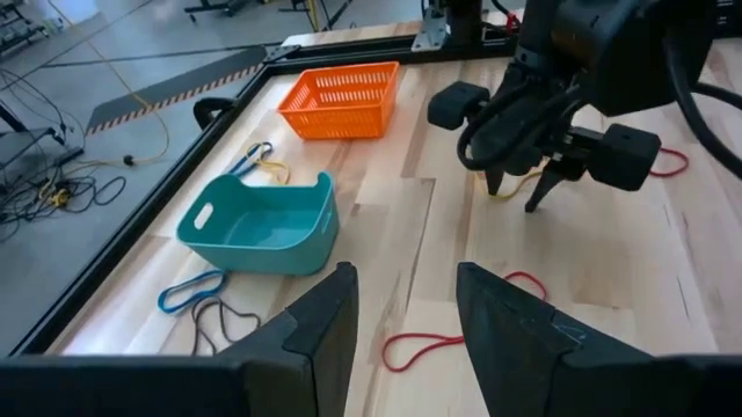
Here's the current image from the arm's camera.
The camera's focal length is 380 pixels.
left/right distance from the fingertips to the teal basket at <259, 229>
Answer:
Estimate: 14.3 cm to the left.
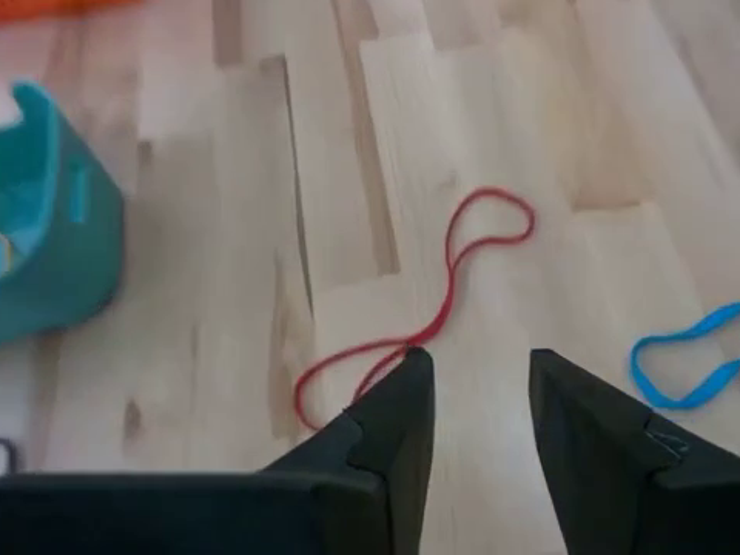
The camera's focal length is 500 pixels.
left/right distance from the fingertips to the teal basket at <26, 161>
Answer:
Estimate: 21.6 cm to the left.
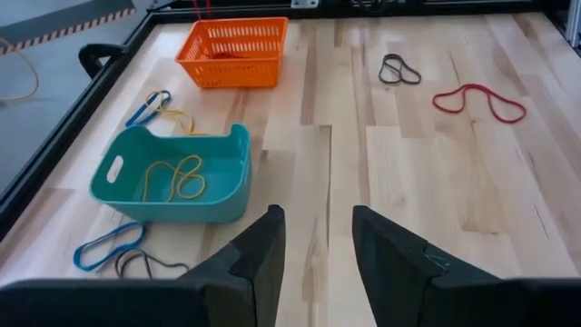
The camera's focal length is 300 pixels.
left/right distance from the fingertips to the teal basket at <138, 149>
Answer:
Estimate: 19.3 cm to the left.
